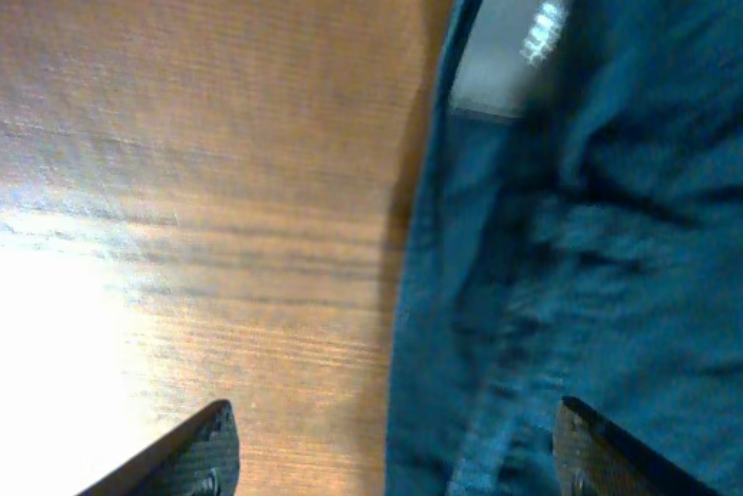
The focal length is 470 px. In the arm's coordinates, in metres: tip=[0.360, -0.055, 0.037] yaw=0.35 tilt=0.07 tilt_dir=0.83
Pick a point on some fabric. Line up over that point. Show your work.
Fabric: pixel (632, 278)
Spot straight below the gripper: (386, 302)
Error right in the picture ≈ 0.075 m
Error up in the picture ≈ 0.007 m
Picture right, in the arm's axes = (cos(yaw), sin(yaw)) = (cos(0.35), sin(0.35)) = (0.939, 0.343)
Picture up, in the arm's axes = (-sin(yaw), cos(yaw)) = (-0.343, 0.939)
Move = error right · picture right + error up · picture up = 0.075 · (0.939, 0.343) + 0.007 · (-0.343, 0.939) = (0.068, 0.032) m
Goal = tip + move = (0.360, -0.055) + (0.068, 0.032) = (0.428, -0.023) m
Distance to move = √(0.068² + 0.032²) = 0.075 m
Already lined up (within 0.02 m)? 0.075 ≥ 0.02, so no
